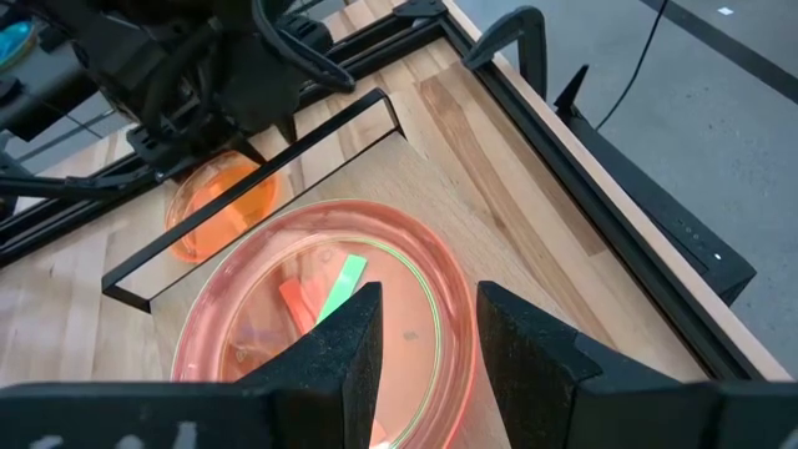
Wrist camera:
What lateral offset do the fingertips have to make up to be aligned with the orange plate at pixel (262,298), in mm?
85 to the left
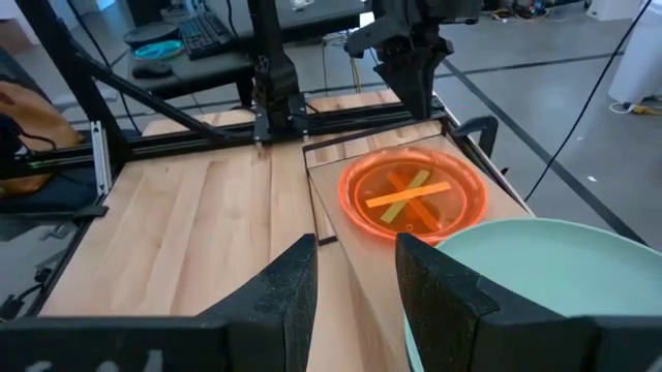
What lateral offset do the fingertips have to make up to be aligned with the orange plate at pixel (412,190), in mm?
85 to the right
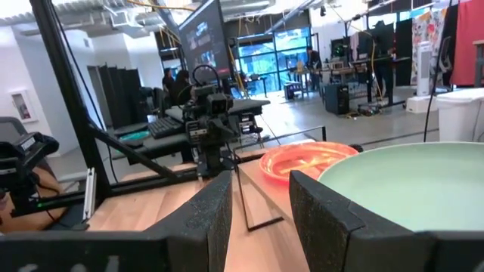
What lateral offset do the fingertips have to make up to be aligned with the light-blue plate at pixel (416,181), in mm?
186 to the right
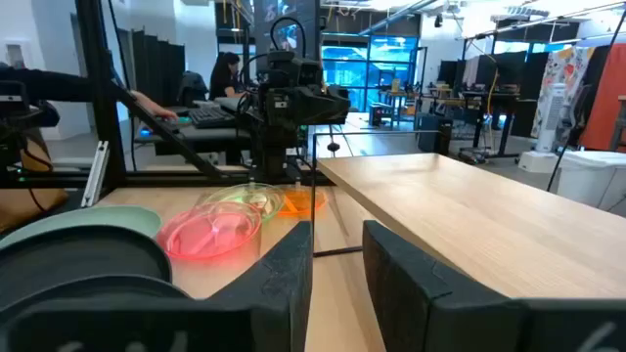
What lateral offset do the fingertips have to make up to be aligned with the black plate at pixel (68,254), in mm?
292 to the left
